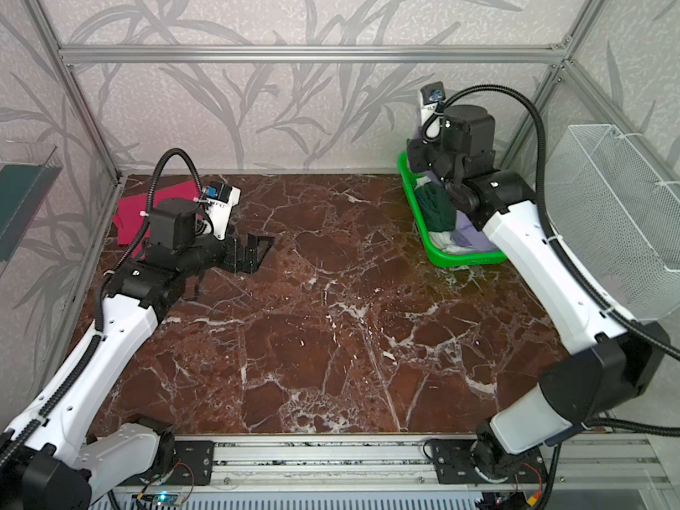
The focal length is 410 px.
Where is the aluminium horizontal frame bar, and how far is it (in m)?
(520, 53), 0.970 m
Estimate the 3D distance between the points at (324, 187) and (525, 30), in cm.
63.0
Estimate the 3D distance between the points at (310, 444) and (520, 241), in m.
0.560
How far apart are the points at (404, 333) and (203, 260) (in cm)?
52.4
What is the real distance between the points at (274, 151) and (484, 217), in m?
0.779
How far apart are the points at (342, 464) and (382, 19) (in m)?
0.937
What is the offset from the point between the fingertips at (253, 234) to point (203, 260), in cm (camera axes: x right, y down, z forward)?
-6.7, 3.2, -12.7
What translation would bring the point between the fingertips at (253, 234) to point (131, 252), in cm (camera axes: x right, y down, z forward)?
-15.9, 1.3, -18.3
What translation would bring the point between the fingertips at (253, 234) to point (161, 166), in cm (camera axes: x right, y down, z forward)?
-11.3, -11.0, -19.2
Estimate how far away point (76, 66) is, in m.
1.004
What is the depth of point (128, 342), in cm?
49.2
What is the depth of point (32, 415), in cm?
39.8
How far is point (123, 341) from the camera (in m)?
0.485
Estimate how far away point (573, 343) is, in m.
0.452
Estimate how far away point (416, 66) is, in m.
1.031
